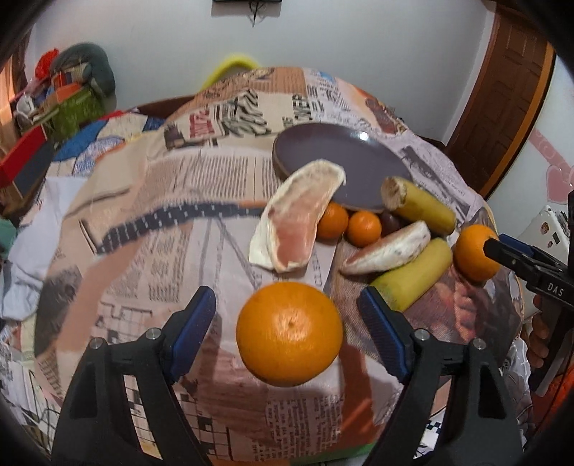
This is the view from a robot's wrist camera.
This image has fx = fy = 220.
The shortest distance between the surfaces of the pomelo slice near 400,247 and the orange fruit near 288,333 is 5 centimeters.
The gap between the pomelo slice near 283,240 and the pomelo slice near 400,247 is 3 centimeters.
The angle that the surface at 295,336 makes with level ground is 12 degrees.
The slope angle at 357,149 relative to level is 14 degrees.
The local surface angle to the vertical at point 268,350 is 53 degrees.
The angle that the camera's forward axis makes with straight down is 40 degrees.
